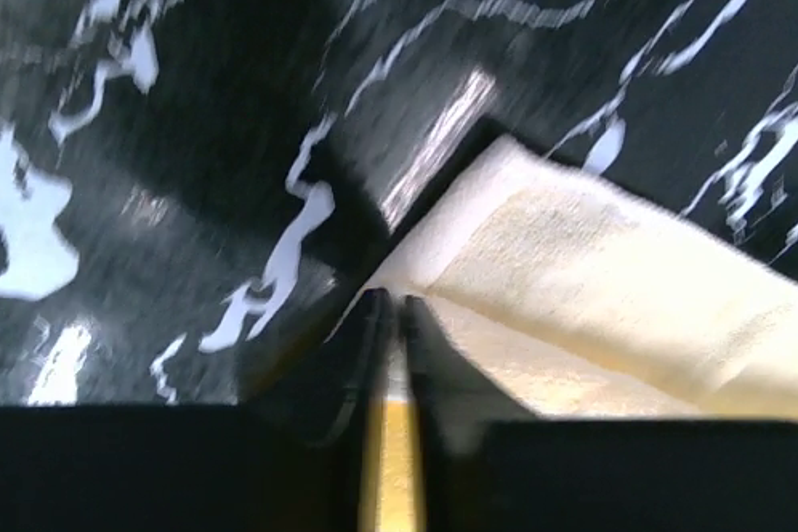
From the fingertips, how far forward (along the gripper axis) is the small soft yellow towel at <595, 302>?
Roughly 0.022 m ahead of the tips.
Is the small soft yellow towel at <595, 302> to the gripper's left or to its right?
For the small soft yellow towel at <595, 302>, it's right.
